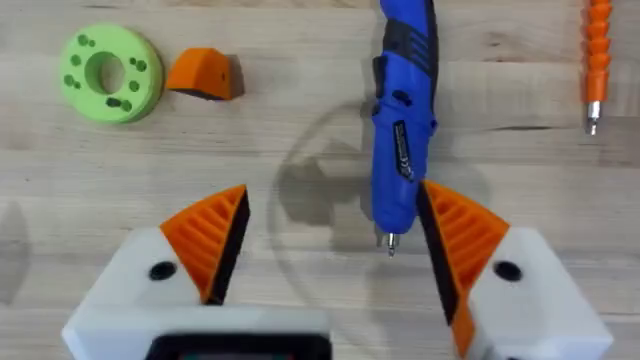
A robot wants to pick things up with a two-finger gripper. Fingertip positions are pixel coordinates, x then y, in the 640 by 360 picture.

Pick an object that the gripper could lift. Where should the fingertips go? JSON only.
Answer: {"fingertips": [[117, 73], [128, 18]]}

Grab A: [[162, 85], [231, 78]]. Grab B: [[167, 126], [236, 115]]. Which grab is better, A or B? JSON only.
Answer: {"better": "A", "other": "misses"}

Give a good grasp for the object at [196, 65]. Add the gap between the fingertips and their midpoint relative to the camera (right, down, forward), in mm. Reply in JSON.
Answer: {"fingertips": [[194, 28], [198, 118]], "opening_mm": 70, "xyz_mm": [-101, -79, 287]}

